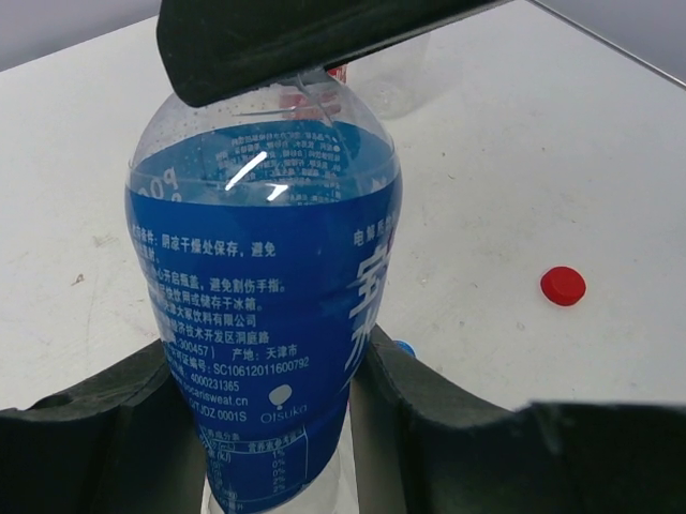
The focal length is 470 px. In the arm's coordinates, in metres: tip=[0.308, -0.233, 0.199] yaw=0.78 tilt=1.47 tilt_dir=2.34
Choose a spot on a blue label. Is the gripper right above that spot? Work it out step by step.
Blue label: pixel (266, 278)
Spot straight below the gripper: (283, 315)
Gap right in the image ≈ -0.006 m
Gap up in the image ≈ -0.028 m (as if seen from straight overhead; perspective puts the point's pixel above the landing spot)
Image right, in the arm's axes = (cos(yaw), sin(yaw)) = (cos(0.78), sin(0.78)) = (0.711, 0.703)
Image up, in the arm's axes = (-sin(yaw), cos(yaw)) = (-0.703, 0.711)
Move = gap right * image right + gap up * image up = -0.006 * (0.711, 0.703) + (-0.028) * (-0.703, 0.711) = (0.015, -0.024) m
Goal = tip + move = (0.308, -0.233) + (0.015, -0.024) = (0.323, -0.257) m
Length of the move = sqrt(0.015^2 + (-0.024)^2) = 0.028 m
Lined up (within 0.02 m)? 0.028 >= 0.02, so no
